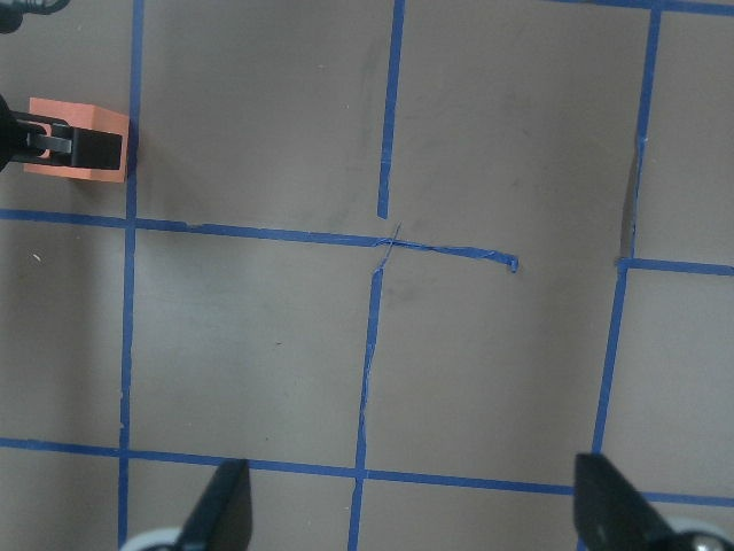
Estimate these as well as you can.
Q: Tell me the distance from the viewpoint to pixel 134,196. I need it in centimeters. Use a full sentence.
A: Pixel 134,196 has a depth from the camera of 51.6 centimeters.
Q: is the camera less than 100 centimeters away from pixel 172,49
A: yes
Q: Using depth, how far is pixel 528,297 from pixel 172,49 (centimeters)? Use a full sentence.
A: The direct distance between pixel 528,297 and pixel 172,49 works out to 41.4 centimeters.
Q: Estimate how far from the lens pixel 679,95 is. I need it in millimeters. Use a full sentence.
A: The camera sees pixel 679,95 at a depth of 496 millimeters.
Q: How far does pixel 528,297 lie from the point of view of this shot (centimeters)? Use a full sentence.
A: The distance between the lens and pixel 528,297 is 52.1 centimeters.
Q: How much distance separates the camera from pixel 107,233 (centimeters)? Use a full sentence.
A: The distance between the lens and pixel 107,233 is 52.1 centimeters.
